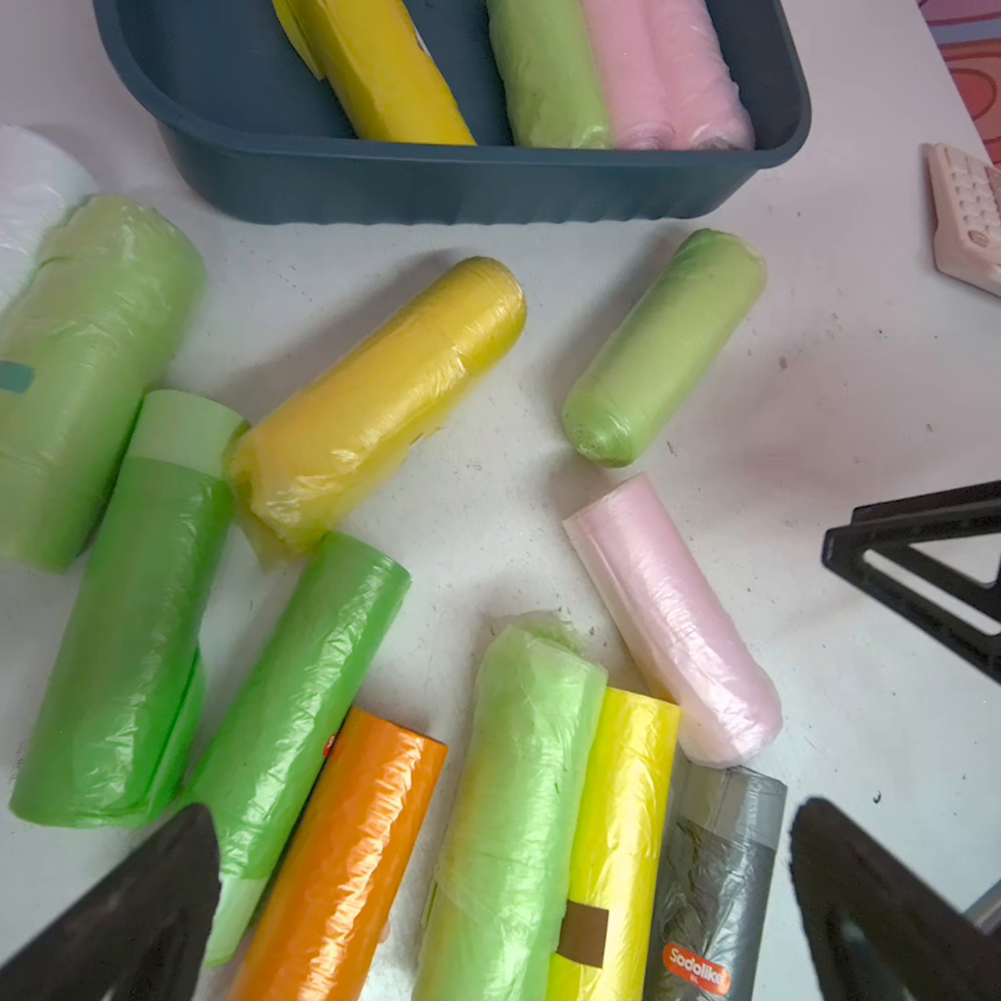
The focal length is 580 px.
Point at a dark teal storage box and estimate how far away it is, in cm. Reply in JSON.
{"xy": [255, 113], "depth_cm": 30.0}
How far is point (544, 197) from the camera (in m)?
0.30
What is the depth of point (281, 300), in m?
0.29
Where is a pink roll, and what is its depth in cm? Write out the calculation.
Pixel: (670, 618)
Edge pixels: (631, 652), (720, 602)
Size in pixels = √((720 - 631)² + (652 - 602)²) = 102 px
Real size ≈ 4.7 cm
Distance = focal length · real size / size in pixels = 580 · 4.7 / 102 = 26.7 cm
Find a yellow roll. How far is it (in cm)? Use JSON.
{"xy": [307, 463], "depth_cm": 22.6}
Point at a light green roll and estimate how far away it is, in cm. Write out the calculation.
Pixel: (670, 336)
Edge pixels: (624, 319), (702, 376)
Size in pixels = √((702 - 624)² + (376 - 319)²) = 97 px
Real size ≈ 5.0 cm
Distance = focal length · real size / size in pixels = 580 · 5.0 / 97 = 29.9 cm
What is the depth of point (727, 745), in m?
0.26
